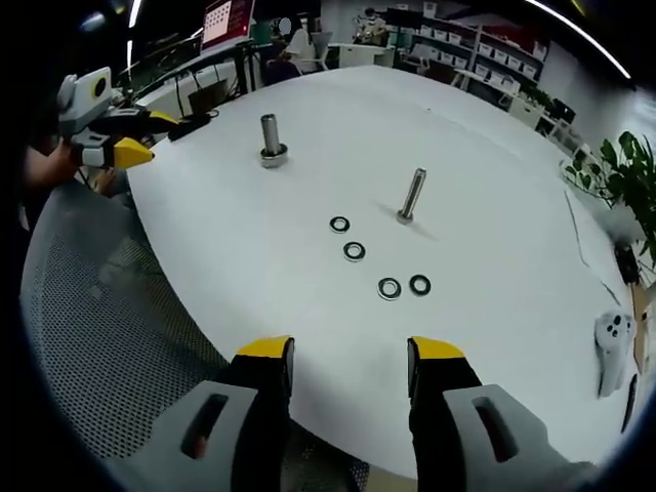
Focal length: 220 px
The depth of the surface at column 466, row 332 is 0.147 metres.
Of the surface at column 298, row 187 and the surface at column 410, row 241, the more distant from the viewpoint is the surface at column 298, row 187.
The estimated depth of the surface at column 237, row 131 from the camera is 0.330 metres.
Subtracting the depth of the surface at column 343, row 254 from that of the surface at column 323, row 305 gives -0.026 metres.
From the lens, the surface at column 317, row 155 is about 0.274 metres away.
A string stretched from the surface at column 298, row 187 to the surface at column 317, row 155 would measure 0.069 metres.
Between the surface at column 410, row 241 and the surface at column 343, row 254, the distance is 0.065 metres.
